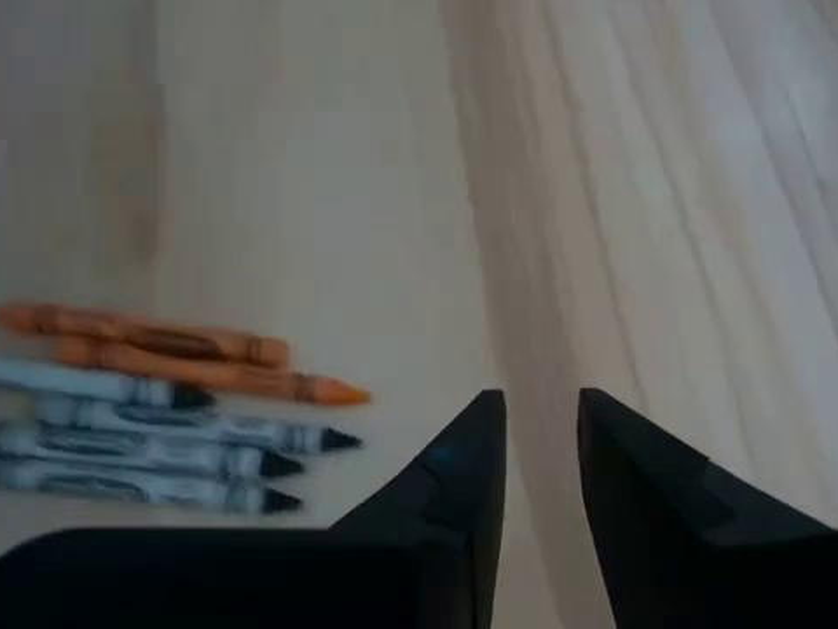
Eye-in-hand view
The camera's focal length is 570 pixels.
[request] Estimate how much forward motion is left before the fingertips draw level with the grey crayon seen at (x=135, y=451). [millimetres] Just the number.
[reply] 43
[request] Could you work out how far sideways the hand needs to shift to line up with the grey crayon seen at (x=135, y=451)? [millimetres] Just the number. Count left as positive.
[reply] 112
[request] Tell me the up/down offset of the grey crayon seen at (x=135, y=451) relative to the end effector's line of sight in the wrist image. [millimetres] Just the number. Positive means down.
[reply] 38
